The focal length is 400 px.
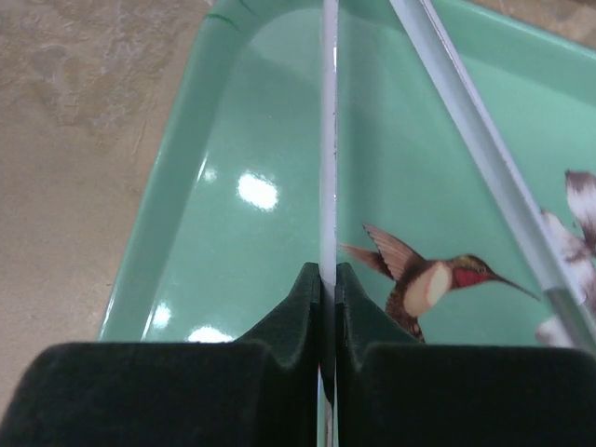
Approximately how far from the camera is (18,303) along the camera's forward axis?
0.616 feet

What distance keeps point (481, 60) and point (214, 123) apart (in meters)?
0.108

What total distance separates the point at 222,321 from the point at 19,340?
0.311 feet

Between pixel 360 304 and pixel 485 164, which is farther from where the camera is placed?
pixel 485 164

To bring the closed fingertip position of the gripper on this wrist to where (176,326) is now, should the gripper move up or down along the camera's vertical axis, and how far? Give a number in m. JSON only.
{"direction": "down", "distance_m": 0.026}

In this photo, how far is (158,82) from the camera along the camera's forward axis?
17.1 cm

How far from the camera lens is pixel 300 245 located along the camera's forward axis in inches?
6.57

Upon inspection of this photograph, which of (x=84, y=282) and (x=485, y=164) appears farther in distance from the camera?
(x=84, y=282)

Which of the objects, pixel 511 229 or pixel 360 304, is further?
pixel 511 229

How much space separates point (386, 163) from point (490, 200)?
0.145 ft

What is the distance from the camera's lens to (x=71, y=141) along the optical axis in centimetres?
17.8

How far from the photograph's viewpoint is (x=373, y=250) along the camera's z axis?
0.163 meters

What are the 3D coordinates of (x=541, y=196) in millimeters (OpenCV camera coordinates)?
(98, -11, 153)

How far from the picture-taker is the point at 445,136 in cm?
15.6

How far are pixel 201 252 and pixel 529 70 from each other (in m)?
0.150

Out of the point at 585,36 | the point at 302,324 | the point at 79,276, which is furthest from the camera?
the point at 79,276

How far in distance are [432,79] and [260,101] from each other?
2.72 inches

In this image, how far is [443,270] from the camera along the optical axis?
6.30 inches

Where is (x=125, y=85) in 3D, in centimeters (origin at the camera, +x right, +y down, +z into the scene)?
(-7.1, -5.7, 17.3)

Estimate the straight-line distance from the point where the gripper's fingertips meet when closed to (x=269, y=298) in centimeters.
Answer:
3.4

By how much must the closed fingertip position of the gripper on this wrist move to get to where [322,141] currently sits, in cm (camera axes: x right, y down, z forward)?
(-0.1, -5.1, 1.2)

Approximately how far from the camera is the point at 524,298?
0.157 metres

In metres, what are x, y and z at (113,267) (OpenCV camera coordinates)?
(-0.080, 0.019, 0.181)

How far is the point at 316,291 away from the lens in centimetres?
11.1

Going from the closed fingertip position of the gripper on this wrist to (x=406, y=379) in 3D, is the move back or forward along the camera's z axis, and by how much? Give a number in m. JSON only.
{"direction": "back", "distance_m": 0.117}

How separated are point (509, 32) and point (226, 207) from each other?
0.128m

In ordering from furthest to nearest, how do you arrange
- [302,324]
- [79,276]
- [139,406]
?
[79,276], [302,324], [139,406]
